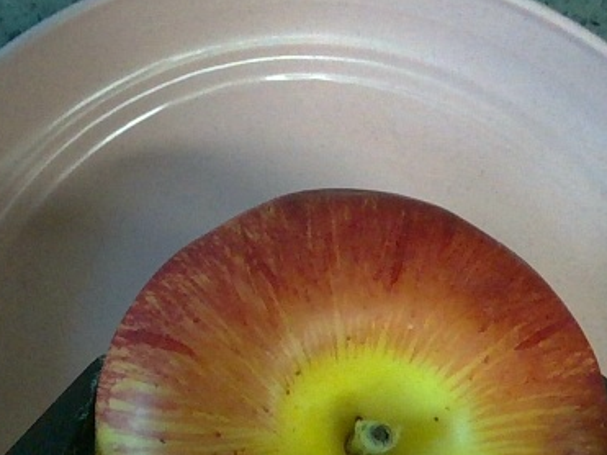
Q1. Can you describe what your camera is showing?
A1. A red and yellow apple is seen from above, over a pale pinkish dish on a speckled surface, with dark gripper parts at the lower edges.

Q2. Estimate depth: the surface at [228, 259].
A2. 77 mm.

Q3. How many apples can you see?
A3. I can see one apple.

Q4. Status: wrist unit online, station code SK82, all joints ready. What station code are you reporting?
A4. It's SK82.

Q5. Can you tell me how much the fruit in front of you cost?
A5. No, I can't tell its price from a photo.

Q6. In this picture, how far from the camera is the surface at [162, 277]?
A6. 80 mm.

